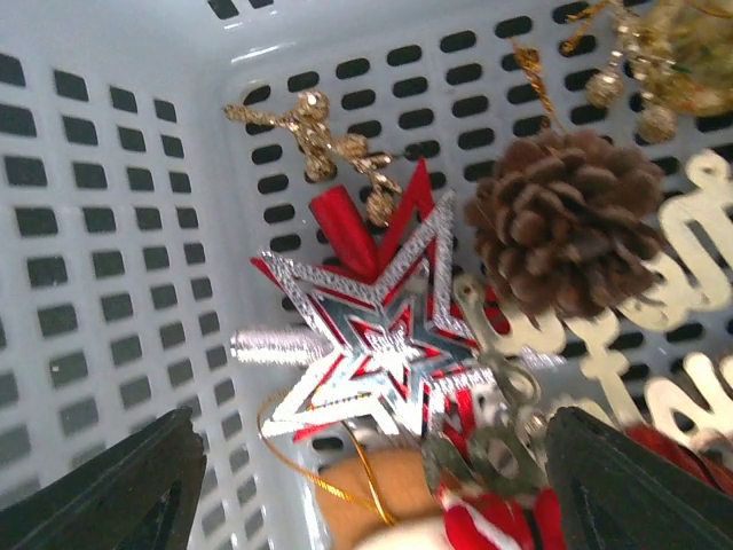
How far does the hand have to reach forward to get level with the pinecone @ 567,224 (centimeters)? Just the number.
2.1

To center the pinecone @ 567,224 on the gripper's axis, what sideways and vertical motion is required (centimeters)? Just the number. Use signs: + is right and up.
[+4.1, +4.0]

